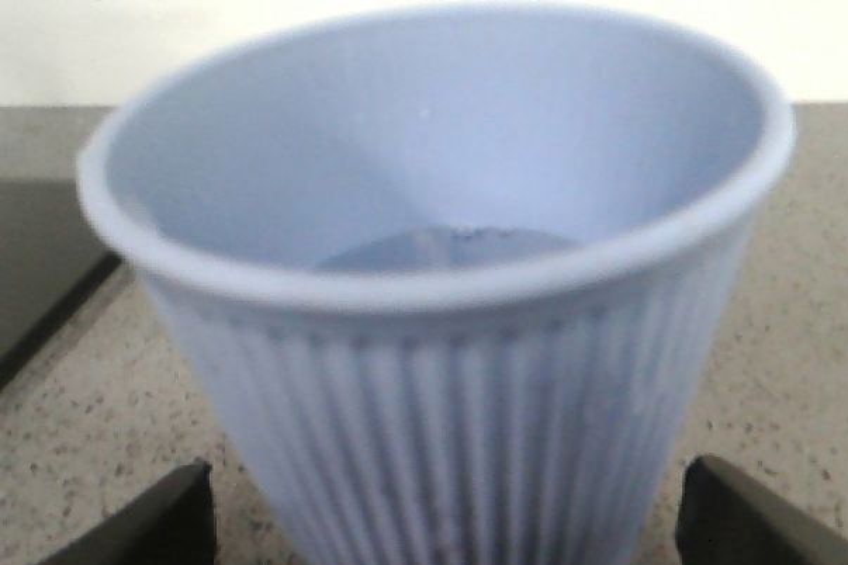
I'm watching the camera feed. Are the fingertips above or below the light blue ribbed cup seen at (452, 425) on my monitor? Below.
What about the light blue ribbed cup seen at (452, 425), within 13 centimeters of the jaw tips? Yes.
